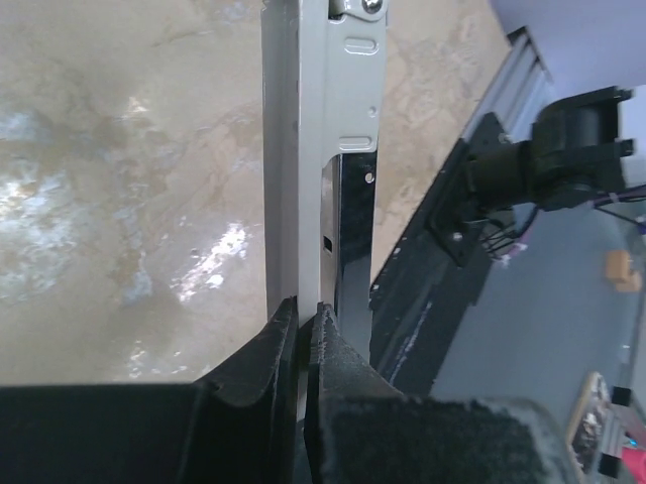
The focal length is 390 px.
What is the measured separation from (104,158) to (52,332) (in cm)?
9.7

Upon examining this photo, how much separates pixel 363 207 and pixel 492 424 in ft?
0.333

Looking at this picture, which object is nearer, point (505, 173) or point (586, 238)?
point (505, 173)

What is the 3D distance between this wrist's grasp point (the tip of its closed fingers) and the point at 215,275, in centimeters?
12.5

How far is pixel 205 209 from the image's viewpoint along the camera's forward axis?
0.254 m

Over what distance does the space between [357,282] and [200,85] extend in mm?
196

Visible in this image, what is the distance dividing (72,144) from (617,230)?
0.845 meters

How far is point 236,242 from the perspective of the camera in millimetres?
266

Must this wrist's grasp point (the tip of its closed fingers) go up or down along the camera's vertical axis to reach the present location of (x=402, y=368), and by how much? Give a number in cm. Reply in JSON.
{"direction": "down", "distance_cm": 8.3}

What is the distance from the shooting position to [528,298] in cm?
49.3

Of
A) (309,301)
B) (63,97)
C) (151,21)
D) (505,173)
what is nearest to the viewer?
(309,301)

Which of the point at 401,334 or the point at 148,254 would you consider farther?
the point at 401,334

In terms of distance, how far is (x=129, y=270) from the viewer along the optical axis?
22.3 cm

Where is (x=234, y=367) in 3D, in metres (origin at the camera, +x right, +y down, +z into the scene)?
(-0.020, 0.026, 0.084)

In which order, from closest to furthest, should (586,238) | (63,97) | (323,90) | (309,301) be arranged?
(323,90) < (309,301) < (63,97) < (586,238)

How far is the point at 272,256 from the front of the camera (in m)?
0.140

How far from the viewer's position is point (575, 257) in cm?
59.7

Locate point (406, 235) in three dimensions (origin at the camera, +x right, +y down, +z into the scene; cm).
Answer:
(7.2, -0.9, 37.0)

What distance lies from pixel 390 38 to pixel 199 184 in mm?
255

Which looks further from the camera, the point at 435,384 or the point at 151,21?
the point at 435,384

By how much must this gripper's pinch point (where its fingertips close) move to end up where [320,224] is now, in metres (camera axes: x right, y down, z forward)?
(0.005, -0.031, -0.028)

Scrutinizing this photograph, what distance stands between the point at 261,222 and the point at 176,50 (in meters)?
0.124

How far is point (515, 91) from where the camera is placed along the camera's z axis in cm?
52.8

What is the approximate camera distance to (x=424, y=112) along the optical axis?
0.409 meters

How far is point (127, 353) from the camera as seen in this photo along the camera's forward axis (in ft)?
0.717

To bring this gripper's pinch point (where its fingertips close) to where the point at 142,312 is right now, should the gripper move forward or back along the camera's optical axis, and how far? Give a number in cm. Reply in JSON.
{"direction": "forward", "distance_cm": 7.7}

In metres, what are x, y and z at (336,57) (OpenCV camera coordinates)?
(0.002, -0.051, 0.106)
